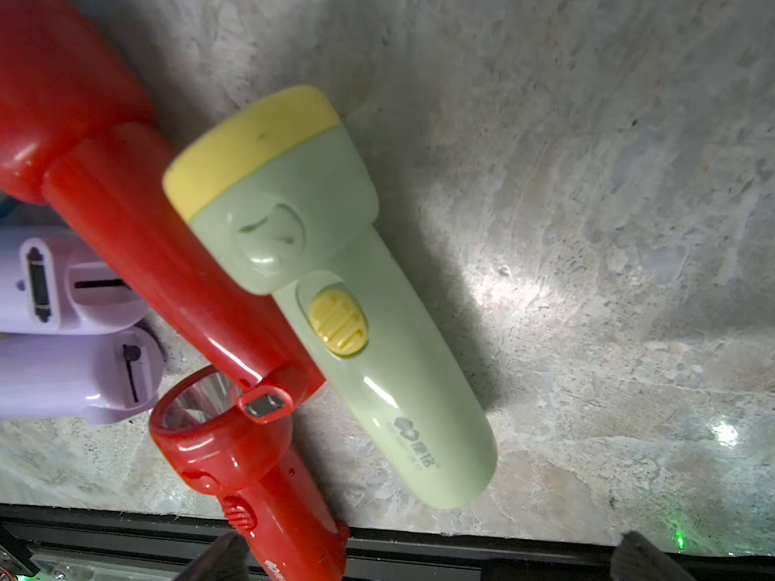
<question>If a crop box centered on the red flashlight at <147, 231> were slid until it was centered on the pale green flashlight at <339, 302>, would it slide left or right?
1: left 2: right</question>
<answer>2</answer>
<question>From the camera's view, which side of the pale green flashlight at <339, 302> should I push, right or left, to slide it toward the red flashlight at <147, 231>?
1: right 2: left</question>
<answer>1</answer>
